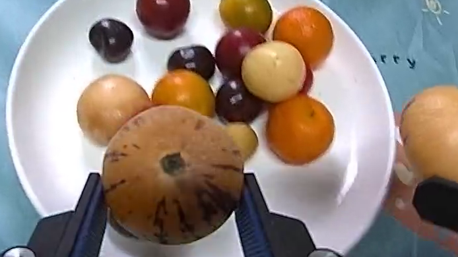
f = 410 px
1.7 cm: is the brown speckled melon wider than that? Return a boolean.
True
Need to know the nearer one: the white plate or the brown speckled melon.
The brown speckled melon.
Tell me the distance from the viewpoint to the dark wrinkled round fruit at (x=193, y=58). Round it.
27 cm.
